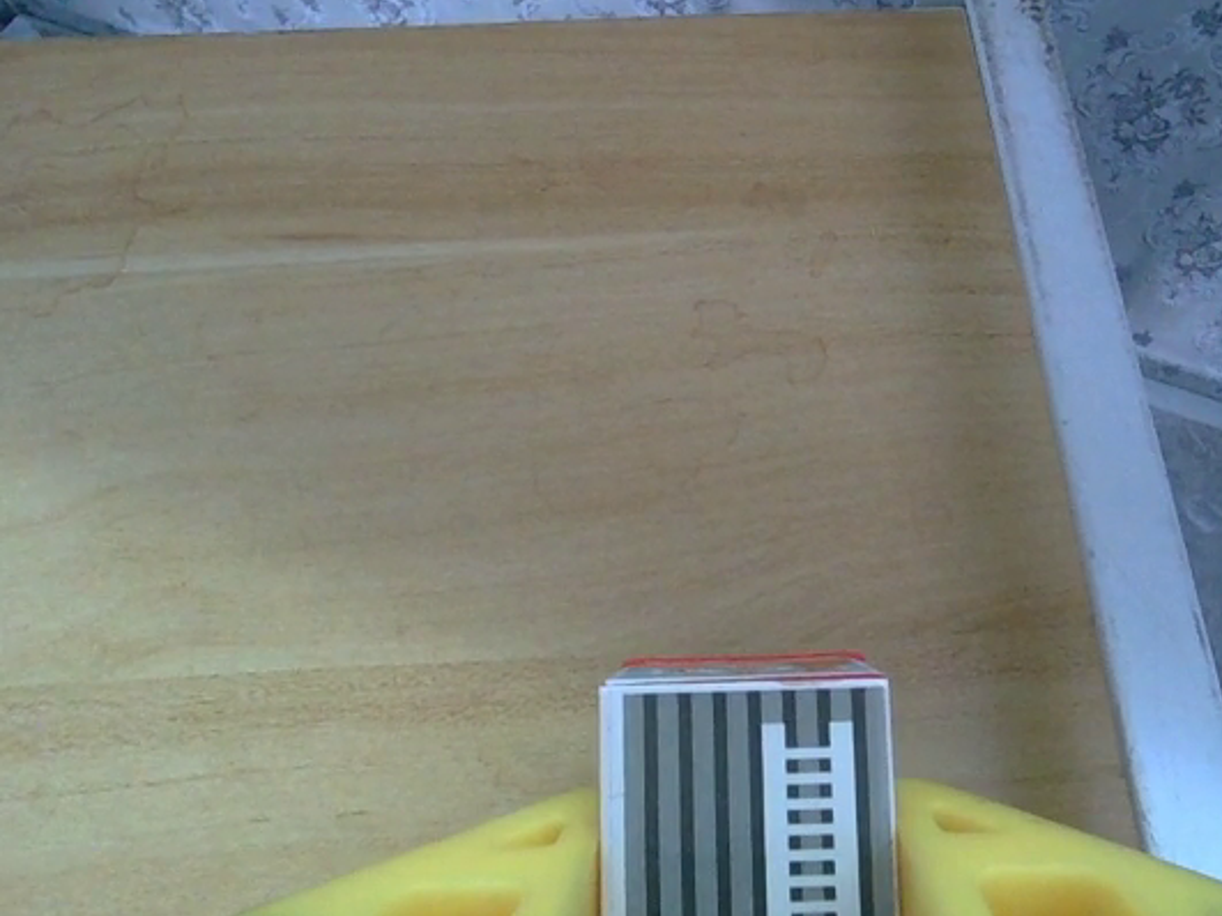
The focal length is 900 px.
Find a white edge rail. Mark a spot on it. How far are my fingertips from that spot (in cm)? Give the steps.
Where the fingertips would meet: at (749, 824), depth ≈ 9.3 cm
White edge rail: at (1105, 461), depth ≈ 11.0 cm
Ahead = object depth - fingertip depth = 11.0 - 9.3 = 1.7 cm
Right of the fingertips ≈ 4.4 cm
Down from the fingertips ≈ -3.8 cm
Total distance = sqrt(ahead^2 + right^2 + down^2) = sqrt(1.7^2 + 4.4^2 + (-3.8)^2) = 6.1 cm
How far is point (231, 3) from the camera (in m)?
0.553
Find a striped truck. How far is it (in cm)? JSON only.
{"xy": [749, 901], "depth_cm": 7.5}
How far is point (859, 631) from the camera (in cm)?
12.6
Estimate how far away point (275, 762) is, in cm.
11.8
